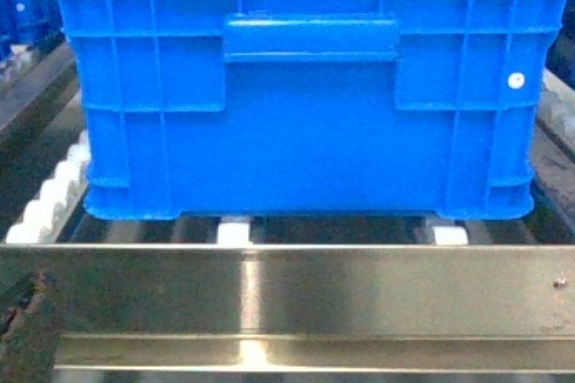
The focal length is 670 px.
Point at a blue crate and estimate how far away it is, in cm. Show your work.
Pixel: (310, 67)
Endpoints: (81, 70), (542, 67)
Size in the image = sqrt((542 - 81)**2 + (70 - 67)**2) = 461 px
True size ~ 28.8 cm
Distance = focal length * true size / size in the image = 670 * 28.8 / 461 = 41.9 cm
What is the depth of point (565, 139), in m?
0.615
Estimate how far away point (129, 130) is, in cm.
43.8
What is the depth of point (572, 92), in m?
0.732
